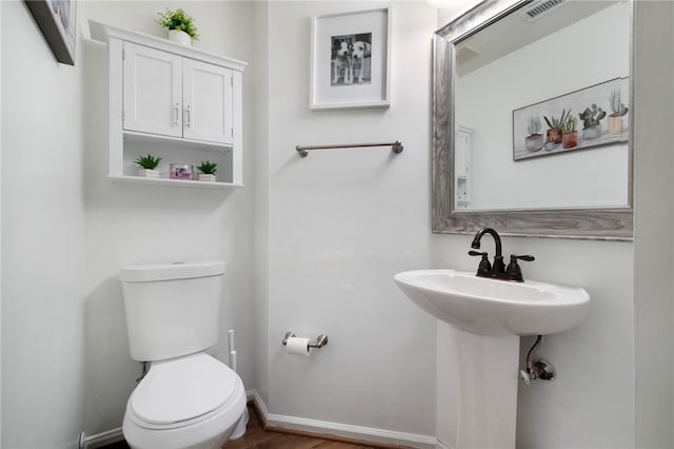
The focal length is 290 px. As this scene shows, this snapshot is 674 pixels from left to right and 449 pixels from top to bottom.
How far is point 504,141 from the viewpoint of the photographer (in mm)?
1149

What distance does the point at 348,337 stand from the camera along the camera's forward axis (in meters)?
1.45

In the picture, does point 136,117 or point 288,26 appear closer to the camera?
point 136,117

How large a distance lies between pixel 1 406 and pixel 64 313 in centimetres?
53

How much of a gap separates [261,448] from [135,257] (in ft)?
3.64

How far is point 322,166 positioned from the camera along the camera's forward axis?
57.9 inches

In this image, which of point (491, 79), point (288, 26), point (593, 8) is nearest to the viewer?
point (593, 8)

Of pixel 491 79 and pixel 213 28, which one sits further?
pixel 213 28

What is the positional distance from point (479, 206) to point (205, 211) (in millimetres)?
1394

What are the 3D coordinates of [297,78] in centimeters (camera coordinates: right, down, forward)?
(-21, -76, 151)

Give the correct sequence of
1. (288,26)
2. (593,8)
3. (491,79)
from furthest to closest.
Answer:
1. (288,26)
2. (491,79)
3. (593,8)

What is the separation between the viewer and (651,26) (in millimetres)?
264

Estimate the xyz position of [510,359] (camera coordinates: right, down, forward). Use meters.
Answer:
(0.59, 0.46, 0.99)

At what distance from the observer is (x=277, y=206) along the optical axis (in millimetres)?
1518

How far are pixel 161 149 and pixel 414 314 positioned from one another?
152 cm

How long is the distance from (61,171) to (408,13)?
1.58 metres

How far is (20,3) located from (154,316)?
3.68 feet

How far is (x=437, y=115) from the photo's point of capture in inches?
52.2

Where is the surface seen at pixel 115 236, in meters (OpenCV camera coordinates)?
(-1.07, 0.06, 1.41)

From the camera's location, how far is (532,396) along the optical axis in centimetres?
103

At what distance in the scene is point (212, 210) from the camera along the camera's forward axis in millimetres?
1641

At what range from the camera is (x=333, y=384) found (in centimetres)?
146
